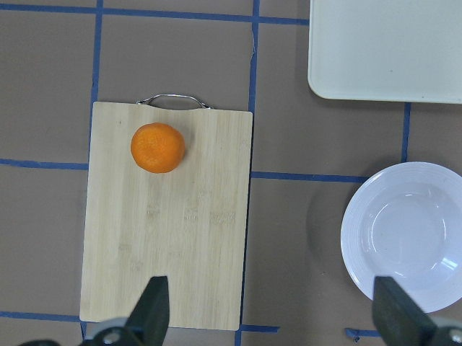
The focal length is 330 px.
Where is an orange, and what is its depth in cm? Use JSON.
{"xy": [158, 147], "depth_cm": 44.2}
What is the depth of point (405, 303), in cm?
12.1
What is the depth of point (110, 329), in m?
0.104
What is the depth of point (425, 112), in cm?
52.1
